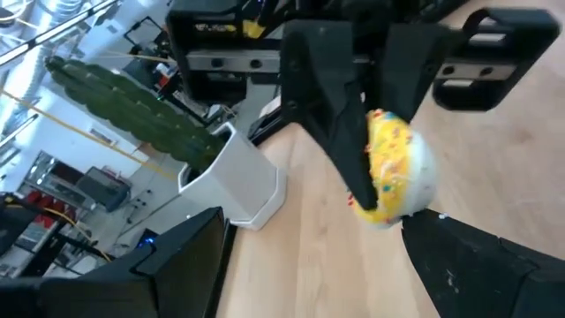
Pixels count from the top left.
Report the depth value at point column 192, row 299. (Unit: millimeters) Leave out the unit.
77

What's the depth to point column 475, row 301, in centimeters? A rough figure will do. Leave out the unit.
7

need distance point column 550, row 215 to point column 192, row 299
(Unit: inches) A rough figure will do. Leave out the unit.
11

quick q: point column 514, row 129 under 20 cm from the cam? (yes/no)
No.

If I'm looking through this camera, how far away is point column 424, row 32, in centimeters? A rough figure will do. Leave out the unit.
13

